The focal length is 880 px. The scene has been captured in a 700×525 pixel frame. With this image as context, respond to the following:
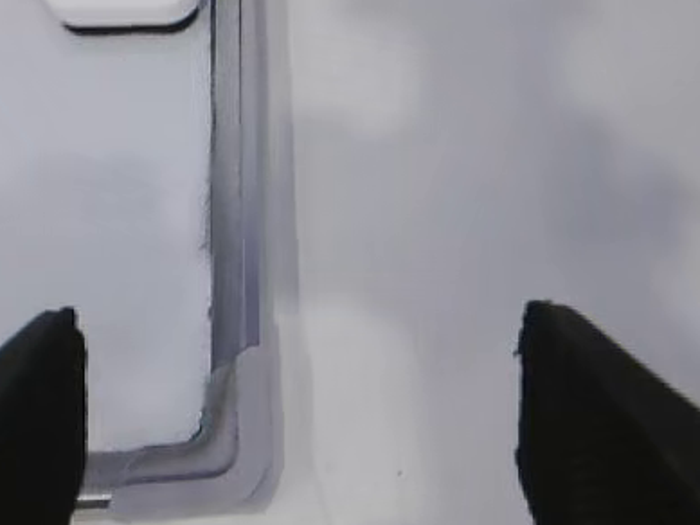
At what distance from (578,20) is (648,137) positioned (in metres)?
0.058

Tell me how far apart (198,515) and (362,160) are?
0.456 feet

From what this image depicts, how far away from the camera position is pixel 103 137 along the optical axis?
325 mm

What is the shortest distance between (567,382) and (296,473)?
20.3 centimetres

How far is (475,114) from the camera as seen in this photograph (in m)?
0.345

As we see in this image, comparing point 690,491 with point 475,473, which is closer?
point 690,491

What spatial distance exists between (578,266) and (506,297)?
0.096 ft

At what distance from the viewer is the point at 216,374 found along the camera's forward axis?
0.291 m

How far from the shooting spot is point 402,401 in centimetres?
30.5

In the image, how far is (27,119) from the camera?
329 millimetres

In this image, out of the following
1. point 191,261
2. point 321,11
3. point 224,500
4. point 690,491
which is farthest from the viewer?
point 321,11

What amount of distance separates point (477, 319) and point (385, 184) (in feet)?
0.198

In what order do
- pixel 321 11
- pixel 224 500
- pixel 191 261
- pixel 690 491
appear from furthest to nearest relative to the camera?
pixel 321 11 > pixel 191 261 > pixel 224 500 > pixel 690 491

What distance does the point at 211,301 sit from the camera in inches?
11.87

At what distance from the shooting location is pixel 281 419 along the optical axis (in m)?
0.301

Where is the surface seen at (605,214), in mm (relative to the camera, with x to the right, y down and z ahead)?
(94, -18, 332)

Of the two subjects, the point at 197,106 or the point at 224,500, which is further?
the point at 197,106

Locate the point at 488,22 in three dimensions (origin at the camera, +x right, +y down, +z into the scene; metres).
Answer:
(0.057, -0.099, 0.360)

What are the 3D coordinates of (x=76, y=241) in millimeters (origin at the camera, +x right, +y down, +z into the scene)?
(-97, -7, 310)

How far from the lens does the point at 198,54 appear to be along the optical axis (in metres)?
0.337

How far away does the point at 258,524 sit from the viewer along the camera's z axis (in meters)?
0.289

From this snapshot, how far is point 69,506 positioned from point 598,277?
244mm
